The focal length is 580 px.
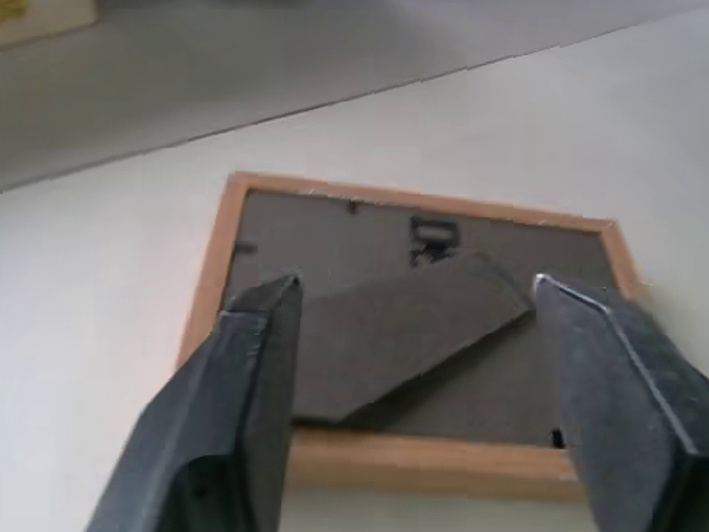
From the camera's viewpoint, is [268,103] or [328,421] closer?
[328,421]

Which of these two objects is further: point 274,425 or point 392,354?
point 392,354

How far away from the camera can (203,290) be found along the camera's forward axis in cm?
18.3

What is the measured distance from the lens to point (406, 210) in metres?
0.217

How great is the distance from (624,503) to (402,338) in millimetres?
107

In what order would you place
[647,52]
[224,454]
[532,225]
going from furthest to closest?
[647,52] → [532,225] → [224,454]

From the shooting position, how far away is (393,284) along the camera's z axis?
0.625ft

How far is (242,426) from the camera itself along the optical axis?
65 mm

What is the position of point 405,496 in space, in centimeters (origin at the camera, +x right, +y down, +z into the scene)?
(1.5, 6.6, 16.2)

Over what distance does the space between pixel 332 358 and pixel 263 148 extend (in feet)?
0.407

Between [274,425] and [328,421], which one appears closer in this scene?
[274,425]

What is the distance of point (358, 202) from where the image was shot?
8.53 inches

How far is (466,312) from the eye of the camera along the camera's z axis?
18.6 centimetres

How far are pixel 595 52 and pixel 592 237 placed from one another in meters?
0.195

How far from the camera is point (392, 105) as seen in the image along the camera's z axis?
288 millimetres

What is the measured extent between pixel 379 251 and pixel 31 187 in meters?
0.142

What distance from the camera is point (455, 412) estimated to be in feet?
0.535

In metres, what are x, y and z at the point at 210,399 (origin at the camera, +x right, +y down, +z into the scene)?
(-0.017, 0.016, 0.068)

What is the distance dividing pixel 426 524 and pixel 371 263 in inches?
3.29

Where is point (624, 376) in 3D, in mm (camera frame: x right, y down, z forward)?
(35, 14, 72)

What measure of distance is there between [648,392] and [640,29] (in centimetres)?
40.6

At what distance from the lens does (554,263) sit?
20.9 cm

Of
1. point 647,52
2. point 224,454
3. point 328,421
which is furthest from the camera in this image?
point 647,52
